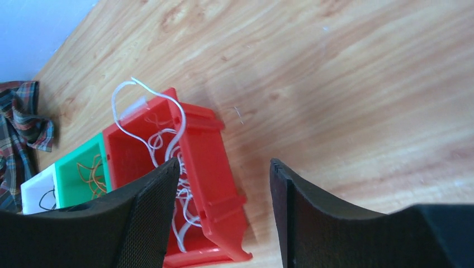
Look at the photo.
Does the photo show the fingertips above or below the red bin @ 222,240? above
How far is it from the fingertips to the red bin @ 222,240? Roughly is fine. approx 9cm
